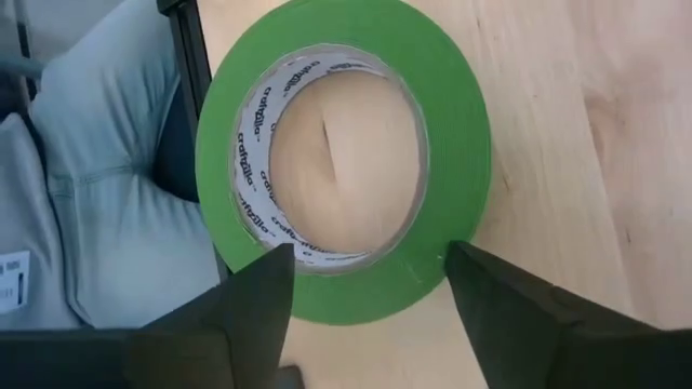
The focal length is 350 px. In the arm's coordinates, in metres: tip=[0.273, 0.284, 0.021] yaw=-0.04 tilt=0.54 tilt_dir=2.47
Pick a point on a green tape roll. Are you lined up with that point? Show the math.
Green tape roll: at (316, 38)
Spot straight below the gripper: (379, 255)
Offset right in the image: about -0.024 m
Offset up in the image: about 0.073 m
Image right, in the arm's axes = (cos(yaw), sin(yaw)) = (cos(-0.04), sin(-0.04)) = (0.999, -0.040)
Image up, in the arm's axes = (-sin(yaw), cos(yaw)) = (0.040, 0.999)
Move = offset right * image right + offset up * image up = -0.024 * (0.999, -0.040) + 0.073 * (0.040, 0.999) = (-0.021, 0.074) m
Target = tip + move = (0.273, 0.284) + (-0.021, 0.074) = (0.252, 0.358) m
Distance to move = sqrt((-0.021)^2 + 0.074^2) = 0.077 m
Lined up (within 0.02 m)? 0.077 >= 0.02, so no
